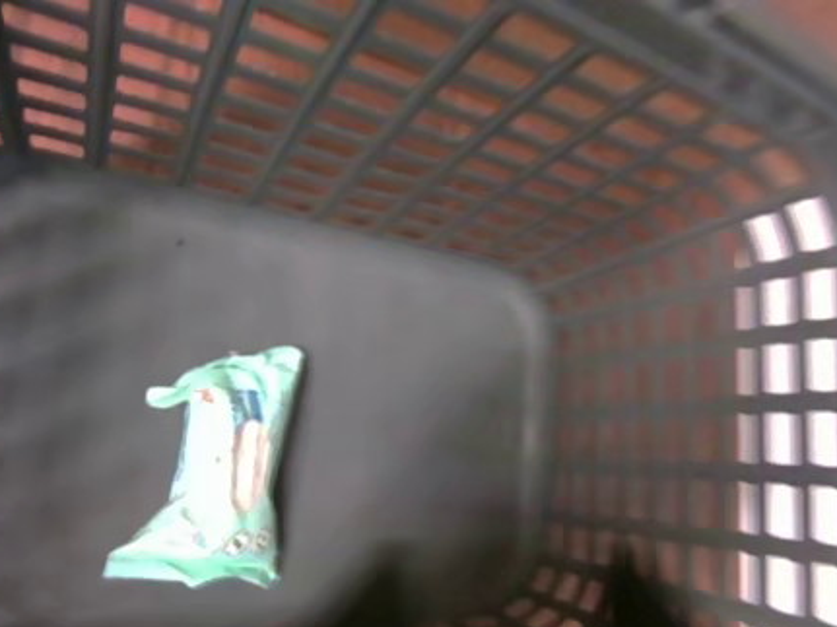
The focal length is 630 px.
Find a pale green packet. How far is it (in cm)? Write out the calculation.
Location: (204, 542)
Opposite edges: (190, 585), (214, 361)
Size in the image = √((214 - 190)² + (585 - 361)²) = 225 px
True size ≈ 11.3 cm
Distance from the camera = focal length · true size / size in the image = 630 · 11.3 / 225 = 31.6 cm
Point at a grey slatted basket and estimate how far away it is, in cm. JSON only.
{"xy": [620, 148], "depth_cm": 29.2}
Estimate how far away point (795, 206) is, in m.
0.315
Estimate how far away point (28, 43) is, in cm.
24.0
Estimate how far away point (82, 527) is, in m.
0.305
